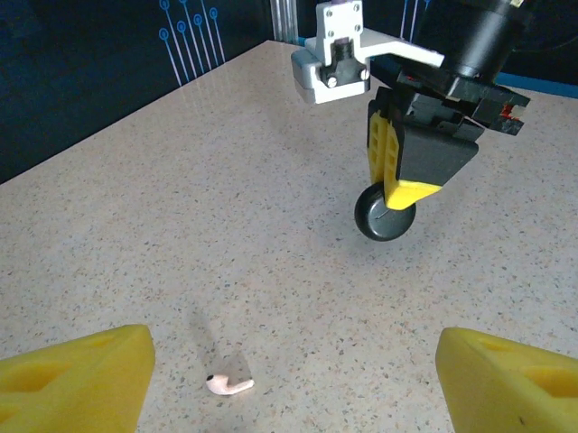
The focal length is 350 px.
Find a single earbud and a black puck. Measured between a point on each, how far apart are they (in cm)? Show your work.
Single earbud: pixel (219, 385), depth: about 24.1 cm
Black puck: pixel (385, 215), depth: about 26.9 cm
Difference across the image: about 16.9 cm
Depth difference = 26.9 - 24.1 = 2.8 cm
Total distance = sqrt(difference across the image^2 + depth difference^2) = sqrt(16.9^2 + 2.8^2) = 17.1 cm
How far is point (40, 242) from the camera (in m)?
0.371
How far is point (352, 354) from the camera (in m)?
0.259
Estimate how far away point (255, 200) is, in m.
0.387
